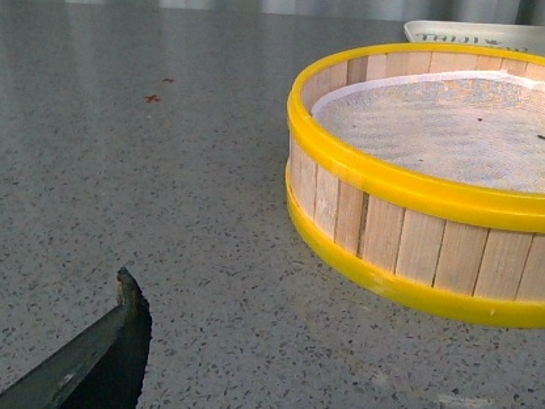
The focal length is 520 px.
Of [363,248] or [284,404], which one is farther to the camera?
[363,248]

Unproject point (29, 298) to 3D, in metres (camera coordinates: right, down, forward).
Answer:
(-0.110, 0.043, 0.247)

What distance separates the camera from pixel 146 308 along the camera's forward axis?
9.9 cm

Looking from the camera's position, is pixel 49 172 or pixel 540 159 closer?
pixel 540 159

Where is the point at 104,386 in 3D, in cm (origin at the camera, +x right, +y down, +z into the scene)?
(-2.6, 2.8, 8.2)

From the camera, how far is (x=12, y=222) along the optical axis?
0.984ft

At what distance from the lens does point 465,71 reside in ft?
1.231

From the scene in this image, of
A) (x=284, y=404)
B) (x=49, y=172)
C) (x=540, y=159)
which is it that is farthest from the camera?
(x=49, y=172)

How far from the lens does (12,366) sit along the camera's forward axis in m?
0.214

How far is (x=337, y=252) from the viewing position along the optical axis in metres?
0.252

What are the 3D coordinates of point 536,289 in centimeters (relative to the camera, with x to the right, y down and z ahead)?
(11.2, 3.6, 21.3)

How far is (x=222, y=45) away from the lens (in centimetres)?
60.4

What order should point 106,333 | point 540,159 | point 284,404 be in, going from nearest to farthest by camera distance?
point 106,333
point 284,404
point 540,159

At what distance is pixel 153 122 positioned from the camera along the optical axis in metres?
0.414

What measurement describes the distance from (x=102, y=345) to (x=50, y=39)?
0.607 metres

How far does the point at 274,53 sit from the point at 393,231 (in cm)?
40.6

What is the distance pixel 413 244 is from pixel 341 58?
0.173 m

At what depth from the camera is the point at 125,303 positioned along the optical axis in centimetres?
9.5

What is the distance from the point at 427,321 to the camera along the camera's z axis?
229 millimetres

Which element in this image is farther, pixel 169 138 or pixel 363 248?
pixel 169 138

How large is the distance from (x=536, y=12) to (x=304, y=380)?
708mm

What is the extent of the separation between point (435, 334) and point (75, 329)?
0.155m

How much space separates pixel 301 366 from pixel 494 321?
88 mm
